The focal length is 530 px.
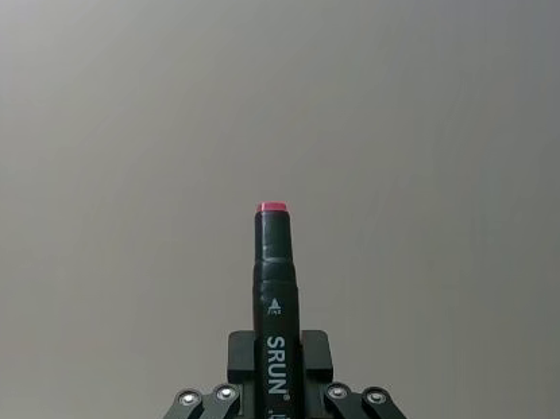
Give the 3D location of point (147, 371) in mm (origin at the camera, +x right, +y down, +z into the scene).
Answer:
(-114, 139, 444)

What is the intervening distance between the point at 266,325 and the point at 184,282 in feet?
0.87

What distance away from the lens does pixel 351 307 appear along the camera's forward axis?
0.34m

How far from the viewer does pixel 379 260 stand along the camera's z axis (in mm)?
332

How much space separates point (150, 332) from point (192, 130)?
0.17 metres

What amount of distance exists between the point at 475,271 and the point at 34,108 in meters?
0.42

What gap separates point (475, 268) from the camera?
0.30m

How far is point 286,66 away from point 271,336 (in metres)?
0.24

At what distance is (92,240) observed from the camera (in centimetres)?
47.0

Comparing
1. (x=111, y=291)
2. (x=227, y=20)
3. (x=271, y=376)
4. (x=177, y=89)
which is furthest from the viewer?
(x=111, y=291)

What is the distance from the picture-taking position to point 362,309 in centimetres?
33.9

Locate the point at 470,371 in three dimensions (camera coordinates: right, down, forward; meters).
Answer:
(0.109, 0.093, 0.307)

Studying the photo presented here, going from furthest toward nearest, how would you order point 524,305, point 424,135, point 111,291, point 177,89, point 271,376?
point 111,291, point 177,89, point 424,135, point 524,305, point 271,376

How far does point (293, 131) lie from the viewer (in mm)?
358

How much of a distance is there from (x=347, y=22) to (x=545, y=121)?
0.425 ft

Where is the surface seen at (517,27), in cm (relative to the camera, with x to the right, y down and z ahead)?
(12.3, -9.4, 28.7)

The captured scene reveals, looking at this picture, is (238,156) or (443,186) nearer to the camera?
(443,186)

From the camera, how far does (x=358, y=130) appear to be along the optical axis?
33.5 cm

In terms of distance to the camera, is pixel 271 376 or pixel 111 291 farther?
pixel 111 291

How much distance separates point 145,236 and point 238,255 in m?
0.10

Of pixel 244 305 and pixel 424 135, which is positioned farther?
pixel 244 305

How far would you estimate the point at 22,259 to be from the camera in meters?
0.53

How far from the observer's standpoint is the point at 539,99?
28.4 centimetres
